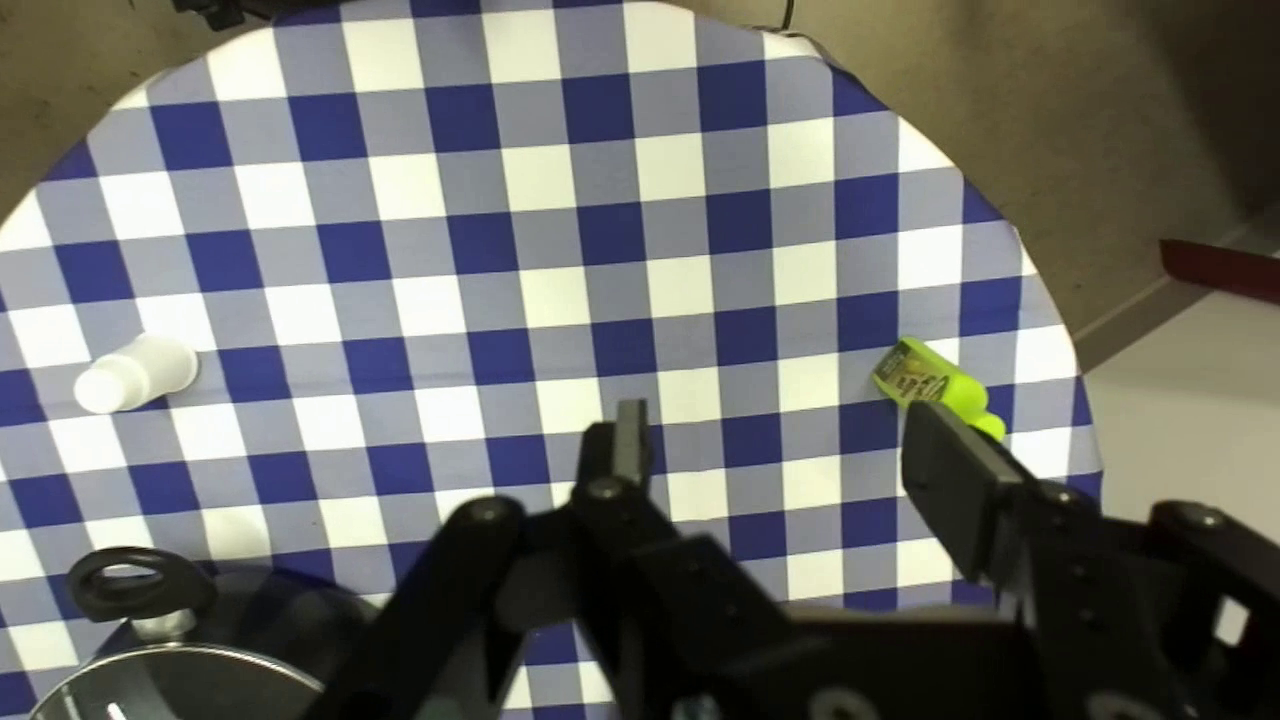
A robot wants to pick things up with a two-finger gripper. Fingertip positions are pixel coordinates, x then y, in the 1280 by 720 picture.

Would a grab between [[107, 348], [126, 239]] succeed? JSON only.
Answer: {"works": false, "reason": "finger_hits_object"}

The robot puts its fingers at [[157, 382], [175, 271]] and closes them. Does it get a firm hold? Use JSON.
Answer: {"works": false, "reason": "finger_hits_object"}

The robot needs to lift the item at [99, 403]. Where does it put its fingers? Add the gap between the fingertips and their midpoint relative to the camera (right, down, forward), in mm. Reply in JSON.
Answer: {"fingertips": [[70, 358], [191, 394]], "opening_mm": 77, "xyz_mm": [-330, 10, 477]}

